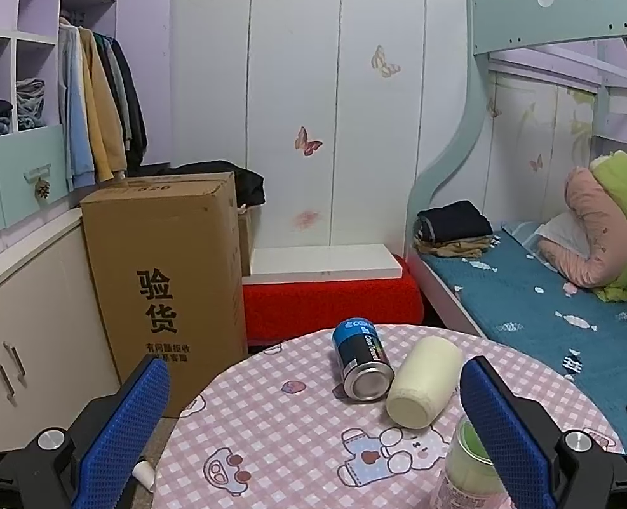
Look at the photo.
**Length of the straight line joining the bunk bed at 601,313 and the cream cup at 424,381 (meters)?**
The bunk bed at 601,313 and the cream cup at 424,381 are 1.18 m apart.

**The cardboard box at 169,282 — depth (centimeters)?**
The estimated depth of the cardboard box at 169,282 from the camera is 109 cm.

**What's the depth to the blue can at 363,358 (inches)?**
From the lens, the blue can at 363,358 is about 18 in away.

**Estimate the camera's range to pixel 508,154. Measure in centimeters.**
From where the picture was taken, pixel 508,154 is about 175 cm away.

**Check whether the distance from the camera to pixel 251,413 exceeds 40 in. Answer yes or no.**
No

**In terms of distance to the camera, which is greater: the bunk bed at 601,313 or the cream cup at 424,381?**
Depth comparison of the bunk bed at 601,313 and the cream cup at 424,381: the farther is the bunk bed.

